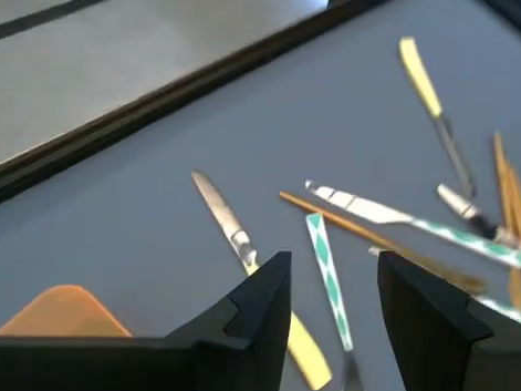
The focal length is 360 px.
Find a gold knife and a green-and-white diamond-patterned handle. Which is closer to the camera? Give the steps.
Gold knife: pixel (303, 348), depth ≈ 28.3 cm
Green-and-white diamond-patterned handle: pixel (315, 222), depth ≈ 32.8 cm
Compare the depths: 28.3 < 32.8
Closer to the camera: gold knife
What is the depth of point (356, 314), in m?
0.31
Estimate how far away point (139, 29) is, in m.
0.39
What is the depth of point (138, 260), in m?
0.29
